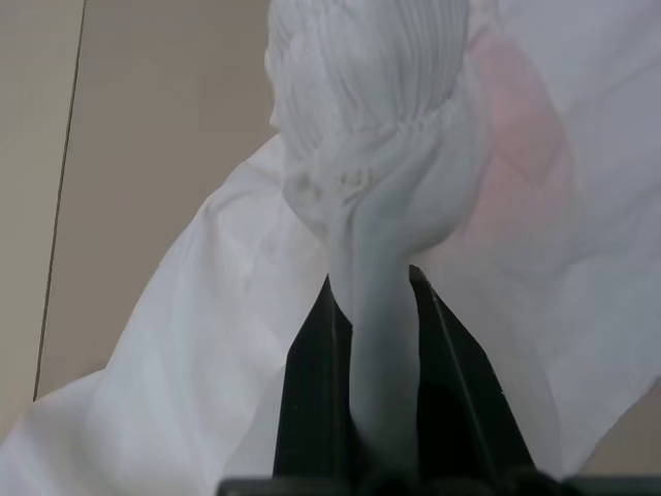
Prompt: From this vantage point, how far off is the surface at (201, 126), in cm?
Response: Depth: 22.1 centimetres.

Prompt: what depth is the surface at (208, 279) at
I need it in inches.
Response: The surface at (208, 279) sits about 7.3 inches away.

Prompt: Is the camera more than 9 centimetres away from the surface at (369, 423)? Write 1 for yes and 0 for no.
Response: 0

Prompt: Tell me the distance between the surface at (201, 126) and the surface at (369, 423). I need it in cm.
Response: Best guess: 19.9 centimetres.

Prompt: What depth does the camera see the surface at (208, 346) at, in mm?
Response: The surface at (208, 346) sits about 179 millimetres away.

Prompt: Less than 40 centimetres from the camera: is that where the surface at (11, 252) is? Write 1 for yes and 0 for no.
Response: 1

